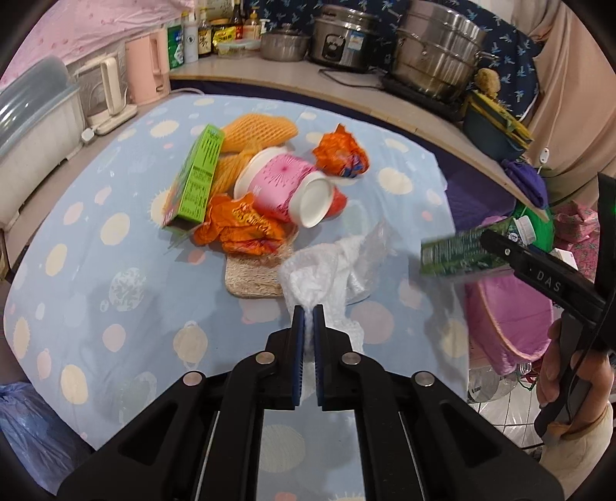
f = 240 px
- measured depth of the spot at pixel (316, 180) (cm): 21.0
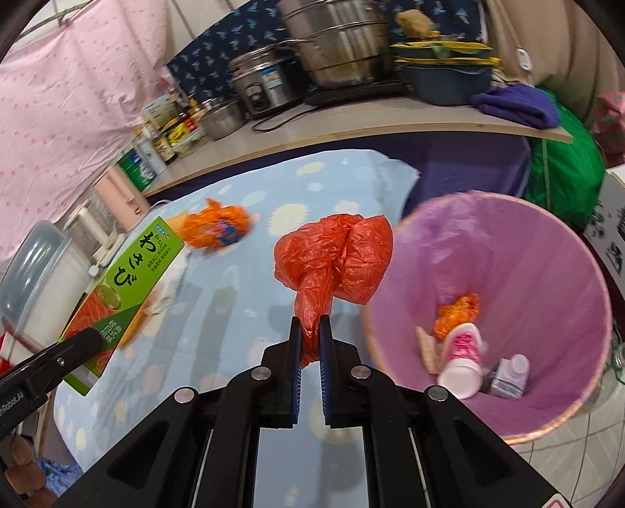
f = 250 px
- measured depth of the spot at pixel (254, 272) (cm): 29.4
